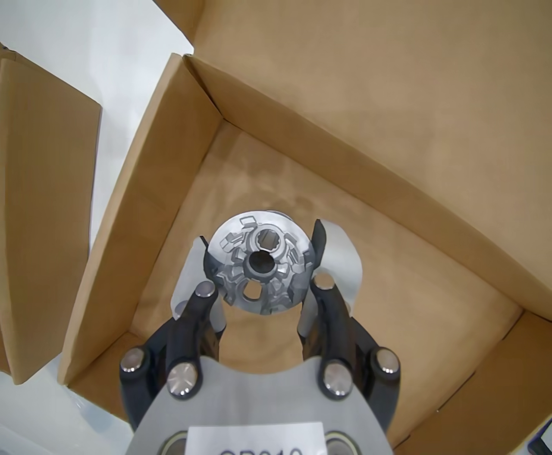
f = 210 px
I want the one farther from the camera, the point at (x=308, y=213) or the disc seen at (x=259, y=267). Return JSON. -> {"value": "point at (x=308, y=213)"}
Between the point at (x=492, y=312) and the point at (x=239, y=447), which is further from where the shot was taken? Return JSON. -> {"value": "point at (x=492, y=312)"}
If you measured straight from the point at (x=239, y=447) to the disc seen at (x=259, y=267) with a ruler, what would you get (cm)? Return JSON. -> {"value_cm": 7.2}
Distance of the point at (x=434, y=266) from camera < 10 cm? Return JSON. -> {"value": false}
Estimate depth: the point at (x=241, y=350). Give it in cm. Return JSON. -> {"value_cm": 19.0}
